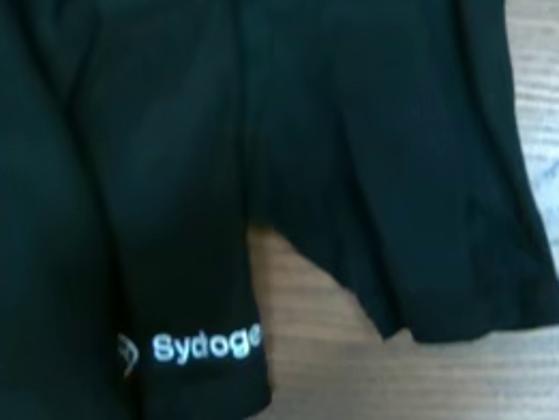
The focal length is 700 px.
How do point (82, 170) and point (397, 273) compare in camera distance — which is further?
point (82, 170)

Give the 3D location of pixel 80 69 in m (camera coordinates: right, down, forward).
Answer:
(-0.072, -0.052, 0.279)

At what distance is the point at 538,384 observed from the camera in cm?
26.3

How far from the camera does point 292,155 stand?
0.269m

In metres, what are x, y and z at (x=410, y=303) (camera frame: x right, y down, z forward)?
(0.046, 0.033, 0.241)

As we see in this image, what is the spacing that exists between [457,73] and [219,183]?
0.320ft

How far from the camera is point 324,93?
0.863 ft

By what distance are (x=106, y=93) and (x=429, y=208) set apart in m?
0.128

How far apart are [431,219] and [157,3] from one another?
131 millimetres

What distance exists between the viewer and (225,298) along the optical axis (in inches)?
10.56

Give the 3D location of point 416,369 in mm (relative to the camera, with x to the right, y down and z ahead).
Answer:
(55, 64, 273)

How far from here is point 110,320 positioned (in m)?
0.269

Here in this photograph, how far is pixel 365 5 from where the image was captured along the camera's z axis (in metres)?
0.255

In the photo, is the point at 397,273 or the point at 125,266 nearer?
the point at 397,273

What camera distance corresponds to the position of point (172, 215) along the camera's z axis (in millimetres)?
271

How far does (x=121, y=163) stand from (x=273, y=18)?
78mm

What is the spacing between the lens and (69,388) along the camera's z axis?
26.2 cm

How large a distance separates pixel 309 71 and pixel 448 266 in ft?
0.294

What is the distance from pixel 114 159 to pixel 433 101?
120mm

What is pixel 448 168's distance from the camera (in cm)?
24.7
